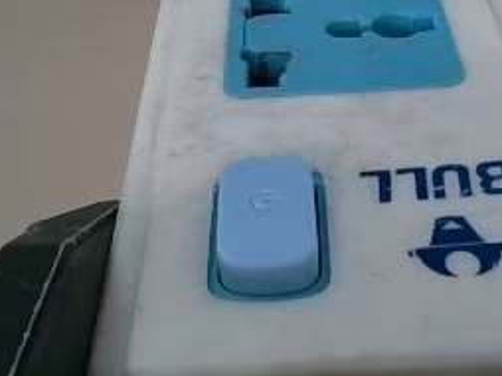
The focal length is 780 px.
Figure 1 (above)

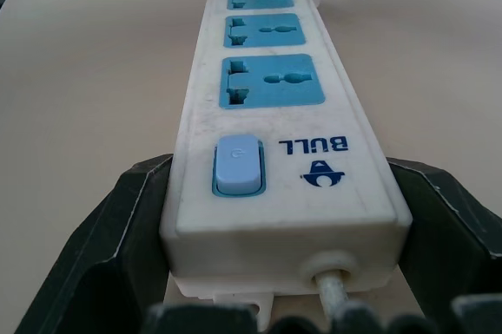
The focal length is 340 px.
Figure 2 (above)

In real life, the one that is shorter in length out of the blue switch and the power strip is the blue switch.
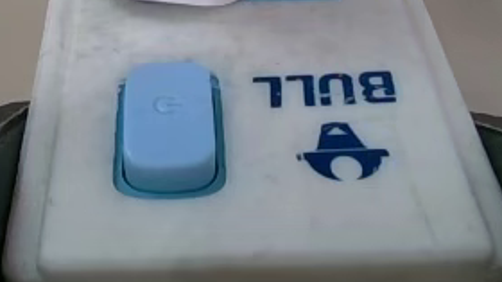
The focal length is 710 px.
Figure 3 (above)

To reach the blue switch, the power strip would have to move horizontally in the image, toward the left.
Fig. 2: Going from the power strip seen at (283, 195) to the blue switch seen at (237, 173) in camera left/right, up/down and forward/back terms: 1.0 cm left, 0.5 cm up and 0.1 cm forward.
